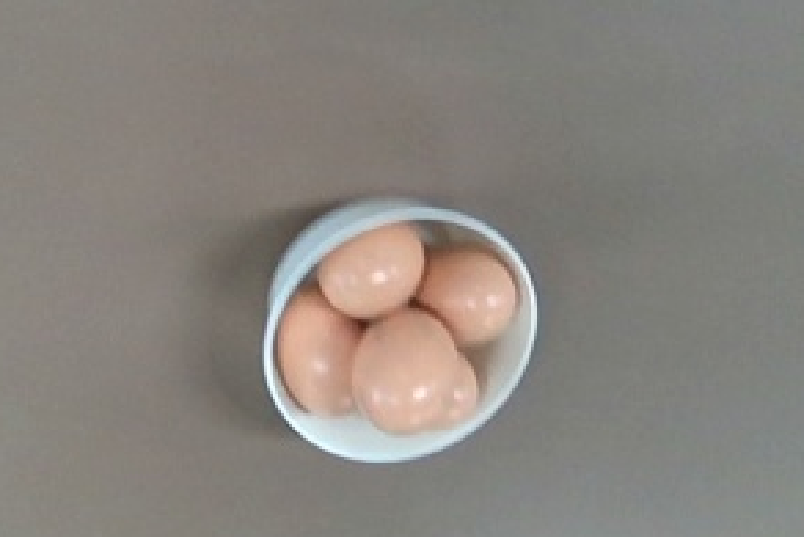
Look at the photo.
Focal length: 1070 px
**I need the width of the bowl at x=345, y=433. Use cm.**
Approx. 11.4 centimeters.

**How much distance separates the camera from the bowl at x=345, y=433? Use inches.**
Approx. 18.2 inches.

